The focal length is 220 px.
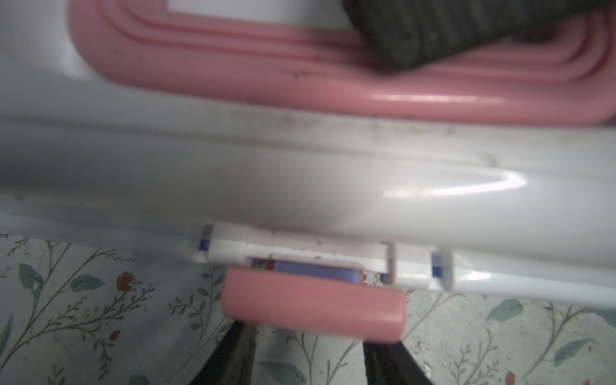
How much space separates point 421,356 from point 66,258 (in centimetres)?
24.8

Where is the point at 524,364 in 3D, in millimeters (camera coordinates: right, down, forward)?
(132, 98, 132)

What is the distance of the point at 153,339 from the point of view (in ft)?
0.456

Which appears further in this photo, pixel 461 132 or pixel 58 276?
pixel 58 276

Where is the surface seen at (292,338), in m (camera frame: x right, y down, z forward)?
(-0.011, 0.087, 0.138)

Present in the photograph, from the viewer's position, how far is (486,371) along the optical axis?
13.1 cm

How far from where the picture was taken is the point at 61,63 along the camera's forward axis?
1.84 inches

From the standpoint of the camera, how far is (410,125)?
4.3 centimetres

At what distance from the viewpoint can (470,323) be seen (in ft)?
0.454

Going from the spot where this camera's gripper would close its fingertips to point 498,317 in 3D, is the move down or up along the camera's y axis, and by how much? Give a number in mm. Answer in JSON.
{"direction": "down", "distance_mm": 24}

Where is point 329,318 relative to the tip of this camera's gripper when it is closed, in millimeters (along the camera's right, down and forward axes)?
(7, -18, -33)

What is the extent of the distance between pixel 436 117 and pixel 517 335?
172 millimetres

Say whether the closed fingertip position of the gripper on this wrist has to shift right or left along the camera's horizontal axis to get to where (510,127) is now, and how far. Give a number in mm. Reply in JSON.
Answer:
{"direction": "right", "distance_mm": 40}

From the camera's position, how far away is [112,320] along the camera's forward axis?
14.2cm

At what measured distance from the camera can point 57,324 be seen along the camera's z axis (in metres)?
0.142

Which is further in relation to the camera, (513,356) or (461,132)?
(513,356)

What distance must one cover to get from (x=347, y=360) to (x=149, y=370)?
5.64 inches

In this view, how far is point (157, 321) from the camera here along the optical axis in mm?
142

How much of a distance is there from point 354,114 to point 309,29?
2.0 cm

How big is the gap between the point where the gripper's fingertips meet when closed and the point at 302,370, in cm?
6.5

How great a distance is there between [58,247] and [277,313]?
0.196m

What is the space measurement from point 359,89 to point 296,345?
0.146 metres

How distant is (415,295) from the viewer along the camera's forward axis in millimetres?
144

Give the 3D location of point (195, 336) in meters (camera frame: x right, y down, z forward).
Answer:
(-0.073, 0.086, 0.139)

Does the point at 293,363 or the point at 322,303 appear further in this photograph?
the point at 293,363
